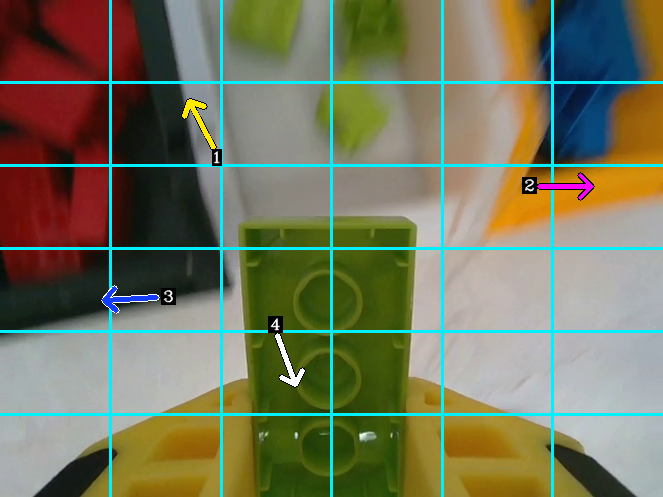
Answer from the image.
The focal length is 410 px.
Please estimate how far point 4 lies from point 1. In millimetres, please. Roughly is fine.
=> 106
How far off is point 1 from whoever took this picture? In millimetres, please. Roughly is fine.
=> 138
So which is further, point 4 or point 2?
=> point 2
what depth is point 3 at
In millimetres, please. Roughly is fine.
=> 171
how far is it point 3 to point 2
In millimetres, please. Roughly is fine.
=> 230
